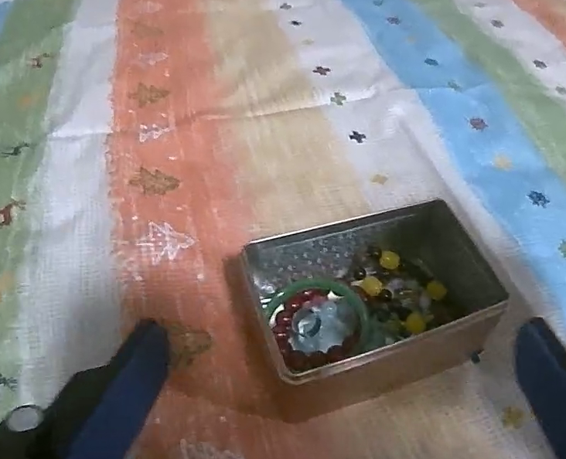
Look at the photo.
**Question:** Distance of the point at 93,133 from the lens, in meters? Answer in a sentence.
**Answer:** The distance between the camera and the point at 93,133 comes out to 0.417 metres.

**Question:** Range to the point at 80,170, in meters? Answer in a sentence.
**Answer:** The point at 80,170 sits 0.387 metres from the camera.

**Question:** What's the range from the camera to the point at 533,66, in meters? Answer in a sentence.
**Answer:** The estimated depth of the point at 533,66 from the camera is 0.553 metres.

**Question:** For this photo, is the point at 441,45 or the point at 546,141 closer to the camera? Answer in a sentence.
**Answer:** Between the point at 546,141 and the point at 441,45, the nearer to the camera turns out to be the point at 546,141.

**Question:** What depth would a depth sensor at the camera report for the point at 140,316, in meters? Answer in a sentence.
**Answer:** The distance between the lens and the point at 140,316 is 0.301 metres.

